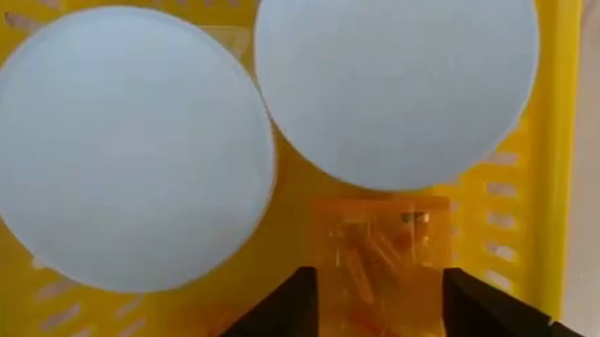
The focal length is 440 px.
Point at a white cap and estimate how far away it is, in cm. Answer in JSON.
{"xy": [127, 147], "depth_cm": 6.3}
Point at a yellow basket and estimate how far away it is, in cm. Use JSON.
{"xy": [56, 328], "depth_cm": 9.4}
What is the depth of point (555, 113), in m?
0.084
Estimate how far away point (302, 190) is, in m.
0.132
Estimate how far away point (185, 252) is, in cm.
6.6
